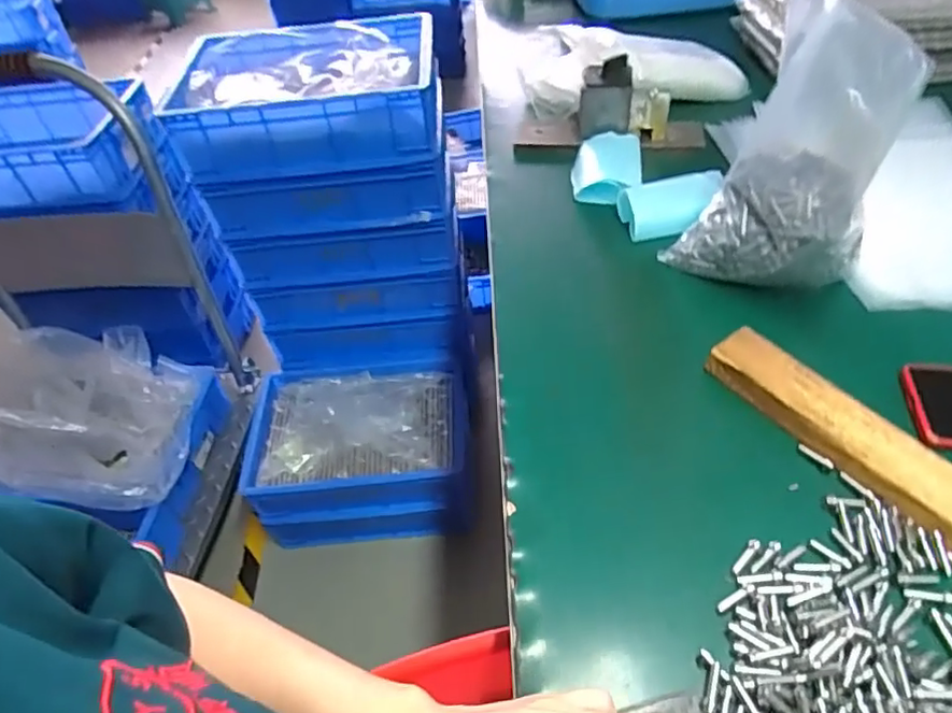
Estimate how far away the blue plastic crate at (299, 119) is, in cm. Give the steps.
Endpoints: (157, 116), (439, 86)
Physical size ≈ 46.5 cm
Size in the image = √((439 - 157)² + (116 - 86)²) = 284 px
Focal length ≈ 630 px
Distance = focal length · physical size / size in the image = 630 · 46.5 / 284 = 103.2 cm
